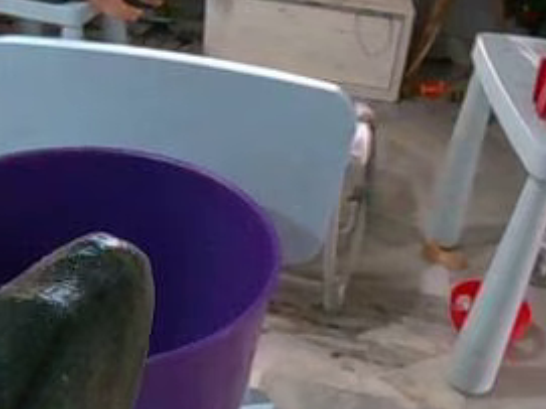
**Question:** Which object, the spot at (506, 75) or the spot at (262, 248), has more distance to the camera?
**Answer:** the spot at (506, 75)

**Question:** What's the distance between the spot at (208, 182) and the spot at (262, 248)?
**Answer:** 8.5 cm

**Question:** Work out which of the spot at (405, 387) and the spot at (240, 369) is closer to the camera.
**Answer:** the spot at (240, 369)

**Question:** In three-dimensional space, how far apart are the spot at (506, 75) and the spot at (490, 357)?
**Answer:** 47.0 cm

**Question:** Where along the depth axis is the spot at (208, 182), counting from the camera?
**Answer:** 70.3 cm

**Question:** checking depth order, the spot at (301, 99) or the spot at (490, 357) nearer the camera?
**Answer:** the spot at (301, 99)

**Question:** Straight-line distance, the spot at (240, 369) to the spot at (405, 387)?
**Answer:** 82.0 cm

